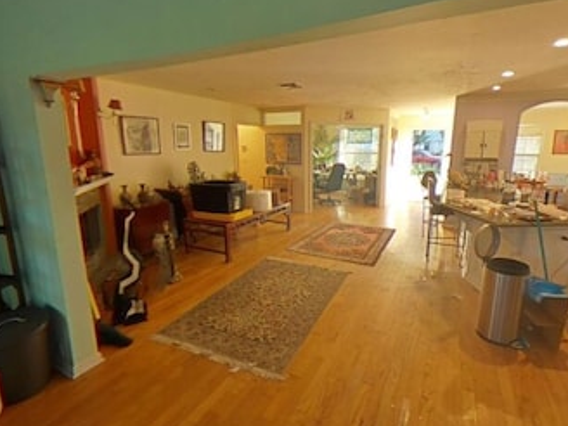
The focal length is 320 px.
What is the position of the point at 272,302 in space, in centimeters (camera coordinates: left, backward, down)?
(0, -318, 83)

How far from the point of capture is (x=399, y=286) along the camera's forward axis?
3215mm

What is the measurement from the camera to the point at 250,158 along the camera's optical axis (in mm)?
7301

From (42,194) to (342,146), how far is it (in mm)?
6558

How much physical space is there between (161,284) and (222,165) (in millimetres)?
3104

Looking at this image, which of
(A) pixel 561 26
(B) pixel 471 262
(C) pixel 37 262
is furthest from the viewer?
(B) pixel 471 262

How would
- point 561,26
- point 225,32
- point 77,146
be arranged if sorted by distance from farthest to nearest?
1. point 77,146
2. point 561,26
3. point 225,32

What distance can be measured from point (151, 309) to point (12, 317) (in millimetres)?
993

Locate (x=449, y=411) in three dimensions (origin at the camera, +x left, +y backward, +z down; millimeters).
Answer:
(-991, -1699, 1170)

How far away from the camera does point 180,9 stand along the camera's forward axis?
1.39m

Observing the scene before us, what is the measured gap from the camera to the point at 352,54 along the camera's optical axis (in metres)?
2.66

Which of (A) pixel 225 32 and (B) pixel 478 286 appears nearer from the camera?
(A) pixel 225 32

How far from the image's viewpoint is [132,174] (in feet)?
16.6

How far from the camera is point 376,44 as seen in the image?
2.30 meters

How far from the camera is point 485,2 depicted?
0.69 m

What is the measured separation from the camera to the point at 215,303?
3.29 metres

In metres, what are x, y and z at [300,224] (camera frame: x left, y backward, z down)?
(-0.46, -5.90, 0.19)

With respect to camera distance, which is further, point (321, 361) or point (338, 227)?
point (338, 227)

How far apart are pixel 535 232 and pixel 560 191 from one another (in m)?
0.82

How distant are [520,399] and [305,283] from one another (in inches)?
86.8

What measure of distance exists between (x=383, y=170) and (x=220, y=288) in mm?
4451

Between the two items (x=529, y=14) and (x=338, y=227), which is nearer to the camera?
(x=529, y=14)

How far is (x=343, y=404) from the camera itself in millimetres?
1916
